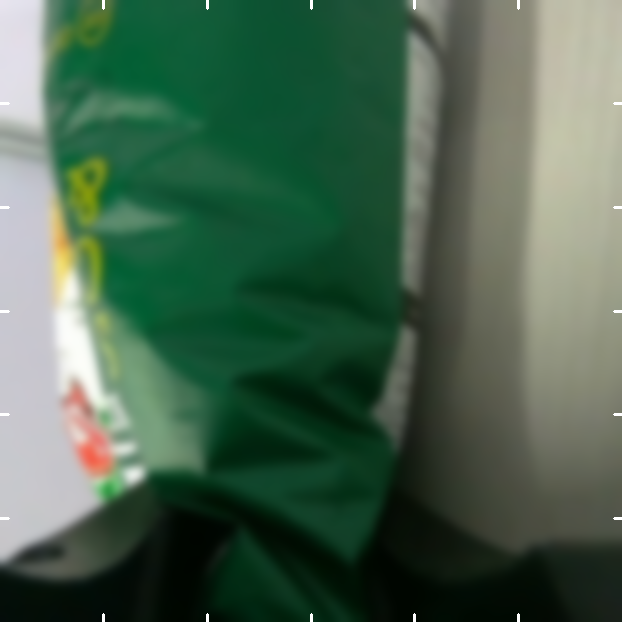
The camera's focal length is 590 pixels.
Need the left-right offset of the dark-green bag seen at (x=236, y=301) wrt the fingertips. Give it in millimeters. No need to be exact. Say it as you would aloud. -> Left by three millimetres.
